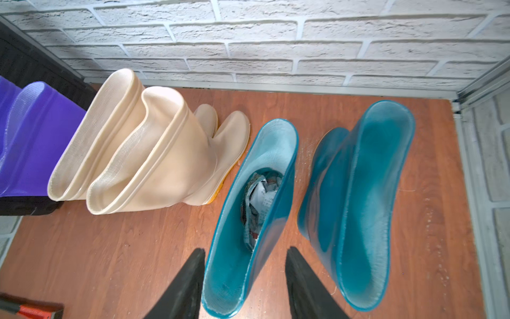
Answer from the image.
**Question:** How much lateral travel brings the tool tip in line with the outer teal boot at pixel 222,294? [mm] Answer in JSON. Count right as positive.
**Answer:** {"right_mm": -23}

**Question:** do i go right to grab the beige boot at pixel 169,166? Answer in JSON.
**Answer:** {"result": false}

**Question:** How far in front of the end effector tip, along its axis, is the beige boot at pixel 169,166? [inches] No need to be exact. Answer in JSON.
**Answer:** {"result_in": 6}

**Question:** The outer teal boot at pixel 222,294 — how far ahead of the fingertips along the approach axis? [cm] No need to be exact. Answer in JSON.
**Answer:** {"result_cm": 3}

